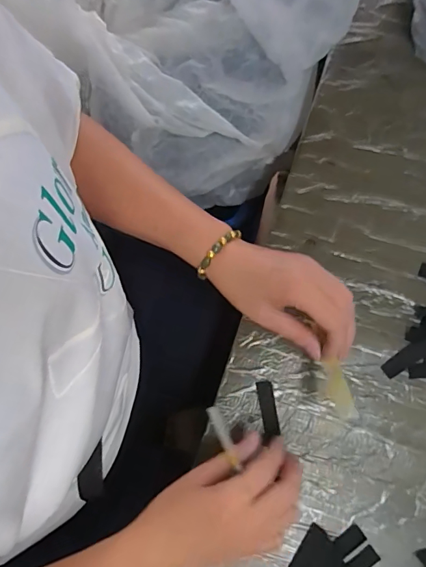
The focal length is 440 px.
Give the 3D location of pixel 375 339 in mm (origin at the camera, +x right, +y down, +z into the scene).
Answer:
(158, 55, 418)

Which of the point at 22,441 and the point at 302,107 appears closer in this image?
the point at 22,441

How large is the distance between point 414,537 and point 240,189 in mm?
451

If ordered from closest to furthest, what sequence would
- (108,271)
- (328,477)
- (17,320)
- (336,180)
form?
(17,320)
(108,271)
(328,477)
(336,180)

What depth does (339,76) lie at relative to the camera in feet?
1.59

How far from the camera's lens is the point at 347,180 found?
0.46m

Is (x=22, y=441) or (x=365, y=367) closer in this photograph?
(x=22, y=441)

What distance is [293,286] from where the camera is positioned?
13.45 inches

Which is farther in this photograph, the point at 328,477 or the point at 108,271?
the point at 328,477

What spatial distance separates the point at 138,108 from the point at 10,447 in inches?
14.24

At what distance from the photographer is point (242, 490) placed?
0.32m

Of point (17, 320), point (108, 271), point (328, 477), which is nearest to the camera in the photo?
point (17, 320)

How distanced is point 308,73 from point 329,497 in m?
0.45

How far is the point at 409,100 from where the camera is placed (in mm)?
470

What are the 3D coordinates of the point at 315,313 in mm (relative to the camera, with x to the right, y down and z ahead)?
(80, 23, 336)

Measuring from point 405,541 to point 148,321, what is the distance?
1.241ft

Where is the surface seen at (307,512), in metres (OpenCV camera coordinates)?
(0.086, 0.207, 0.383)

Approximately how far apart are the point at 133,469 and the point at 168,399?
0.328ft

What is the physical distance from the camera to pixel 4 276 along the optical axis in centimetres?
22.0

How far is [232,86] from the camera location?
0.51 metres

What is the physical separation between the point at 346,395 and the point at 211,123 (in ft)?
1.08

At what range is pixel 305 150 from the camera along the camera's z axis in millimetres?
469

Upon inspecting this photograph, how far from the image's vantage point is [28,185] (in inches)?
9.20
